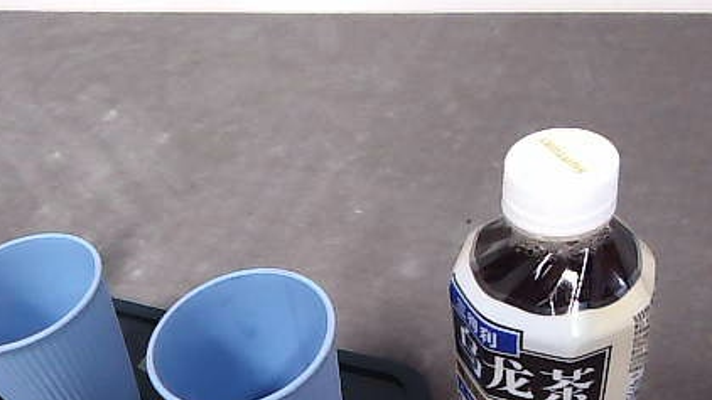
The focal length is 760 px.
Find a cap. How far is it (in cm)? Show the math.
Position in the image: (560, 171)
Opposite edges: (505, 178), (616, 186)
Size in the image = sqrt((616 - 505)^2 + (186 - 178)^2) = 111 px
Physical size: about 2.8 cm
Distance from the camera = focal length * physical size / size in the image = 760 * 2.8 / 111 = 19.2 cm
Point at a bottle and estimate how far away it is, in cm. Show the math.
Position in the image: (552, 281)
Opposite edges: (458, 359), (645, 359)
Size in the image = 645 - 458 = 187 px
Physical size: about 5.4 cm
Distance from the camera = focal length * physical size / size in the image = 760 * 5.4 / 187 = 21.9 cm
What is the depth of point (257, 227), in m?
0.543
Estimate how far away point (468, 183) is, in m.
0.531
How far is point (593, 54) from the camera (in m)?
0.610
